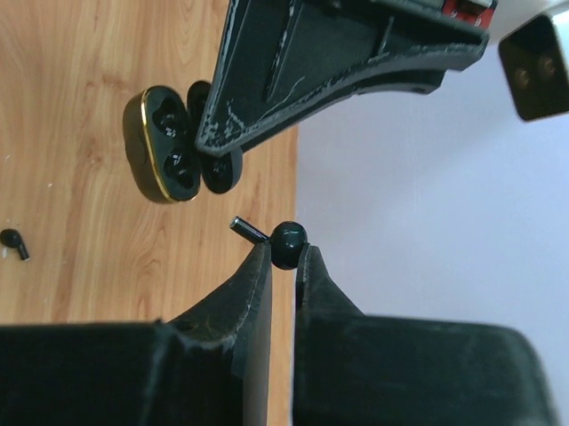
Which is at less depth: pixel column 105, row 161 or pixel column 152, row 181?
Answer: pixel column 152, row 181
Is pixel column 175, row 209 less than 70 centimetres out from the lens?
Answer: yep
Checking: how far is pixel column 533, row 107 from my camera right now in cm?
Answer: approximately 17.0 centimetres
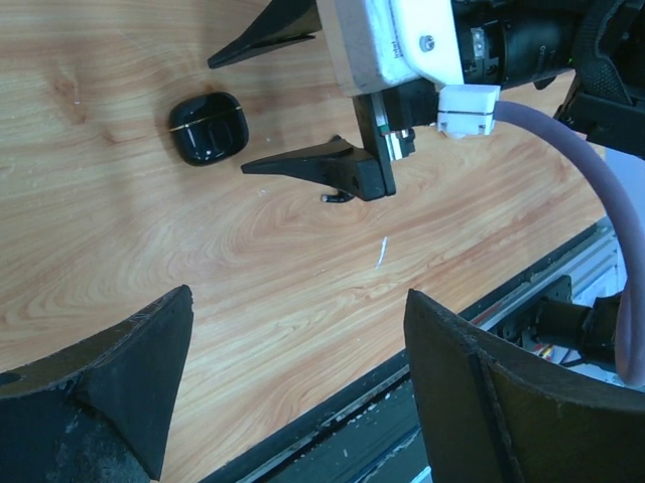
Which is at less depth: pixel column 547, row 242 or pixel column 388, row 391?
Answer: pixel column 388, row 391
Is pixel column 256, row 250 less than 20 centimetres out from the lens?
Answer: nope
Checking: how far is pixel column 568, row 109 from my camera right now in cm?
Answer: approximately 23.3 centimetres
